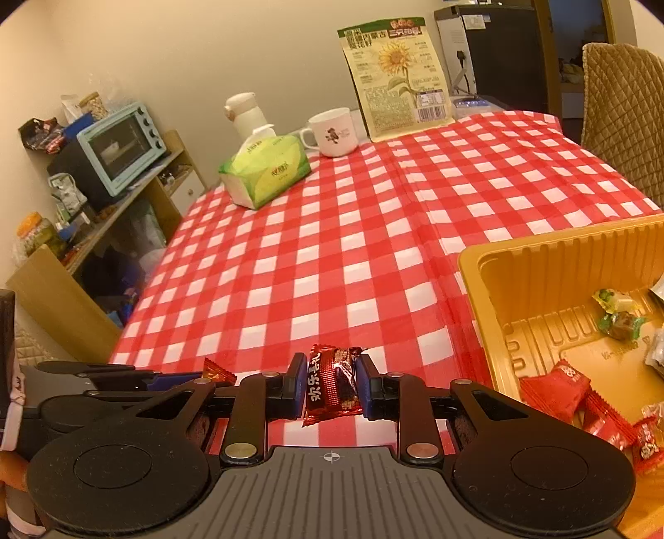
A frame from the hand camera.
Guess how far point (428, 287) is from the lens. Give it in centimeters. Answer in a sentence.
Answer: The scene depth at point (428, 287) is 27.7 cm.
At what distance from the camera does point (510, 156) appear? Give it in centimeters. Answer in a sentence.
Answer: Point (510, 156) lies at roughly 40.6 cm from the camera.
How far from point (255, 53) is point (407, 389)? Give it in centimeters. Answer in a sentence.
Answer: The distance separating point (407, 389) and point (255, 53) is roughly 135.8 cm.
i need the depth for point (174, 530)
Give it in centimeters. Answer in a sentence.
Answer: Point (174, 530) lies at roughly 3.3 cm from the camera.
